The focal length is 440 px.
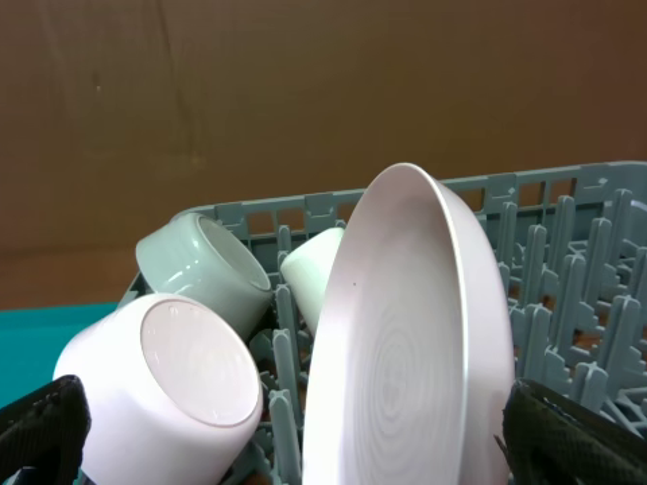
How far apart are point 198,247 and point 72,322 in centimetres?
24.3

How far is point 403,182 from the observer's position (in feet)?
0.60

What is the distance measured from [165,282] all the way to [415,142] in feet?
1.32

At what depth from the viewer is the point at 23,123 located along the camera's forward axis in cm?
54.8

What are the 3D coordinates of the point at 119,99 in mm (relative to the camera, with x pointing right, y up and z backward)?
(-261, 184, -540)

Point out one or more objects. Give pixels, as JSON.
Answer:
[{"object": "plate", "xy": [407, 336]}]

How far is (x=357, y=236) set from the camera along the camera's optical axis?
9.67 inches

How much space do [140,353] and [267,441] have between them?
0.358ft

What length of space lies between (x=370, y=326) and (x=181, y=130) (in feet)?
1.40

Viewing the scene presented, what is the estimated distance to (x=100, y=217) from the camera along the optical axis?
0.61m

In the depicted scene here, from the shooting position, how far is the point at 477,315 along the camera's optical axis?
11.7cm

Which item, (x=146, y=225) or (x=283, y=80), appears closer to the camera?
(x=283, y=80)

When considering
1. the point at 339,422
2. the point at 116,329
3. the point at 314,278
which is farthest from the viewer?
the point at 314,278

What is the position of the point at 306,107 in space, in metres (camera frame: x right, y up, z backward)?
(-0.022, 0.173, -0.556)

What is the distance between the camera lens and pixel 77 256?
0.61 m

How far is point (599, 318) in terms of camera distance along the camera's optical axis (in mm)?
386

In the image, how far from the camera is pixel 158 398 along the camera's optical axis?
19.7 cm

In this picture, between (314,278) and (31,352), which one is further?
(31,352)
